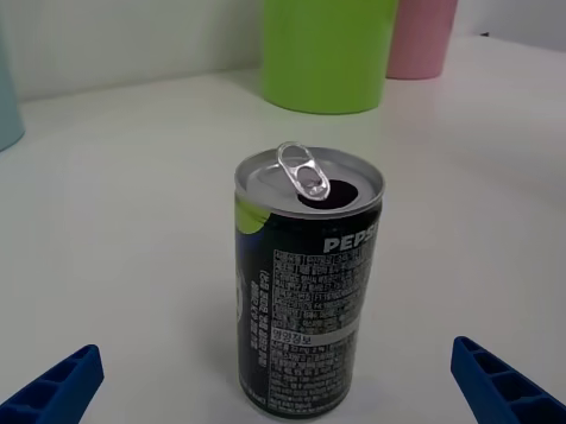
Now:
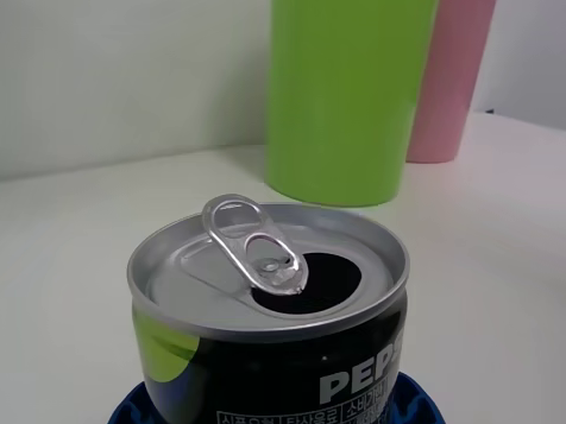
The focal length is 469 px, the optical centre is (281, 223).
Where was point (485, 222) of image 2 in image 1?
[454, 127]
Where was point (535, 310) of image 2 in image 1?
[480, 189]
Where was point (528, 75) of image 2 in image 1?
out of view
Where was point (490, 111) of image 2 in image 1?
[485, 33]
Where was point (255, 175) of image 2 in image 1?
[250, 93]
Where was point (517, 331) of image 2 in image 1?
[461, 203]
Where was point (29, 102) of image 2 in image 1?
[44, 28]
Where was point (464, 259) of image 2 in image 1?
[428, 154]
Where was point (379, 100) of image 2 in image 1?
[358, 16]
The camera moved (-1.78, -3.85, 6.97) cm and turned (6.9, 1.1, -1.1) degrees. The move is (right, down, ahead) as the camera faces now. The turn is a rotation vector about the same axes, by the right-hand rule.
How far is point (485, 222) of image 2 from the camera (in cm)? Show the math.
Same point in image 1: (454, 127)
Lens distortion: small
With the camera's turn undone = (454, 127) rotated by (-6.9, -1.1, 1.1) degrees = (442, 188)
Disparity in x = 442 - 485 = -43 px
Pixels from centre = 442 - 281 = 161 px
Depth = (focal length * move right - pixels from centre * move ahead) / disparity = (469 * (-1.78) - 161 * 6.97) / (-43) = (-834.82 - 1122.17) / (-43) = -1956.99 / (-43) = 45.5 cm
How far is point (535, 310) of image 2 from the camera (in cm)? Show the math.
Same point in image 1: (480, 189)
Lens distortion: small
With the camera's turn undone = (480, 189) rotated by (-6.9, -1.1, 1.1) degrees = (469, 249)
Disparity in x = 469 - 535 = -66 px
Pixels from centre = 469 - 281 = 188 px
Depth = (focal length * move right - pixels from centre * move ahead) / disparity = (469 * (-1.78) - 188 * 6.97) / (-66) = (-834.82 - 1310.36) / (-66) = -2145.18 / (-66) = 32.5 cm
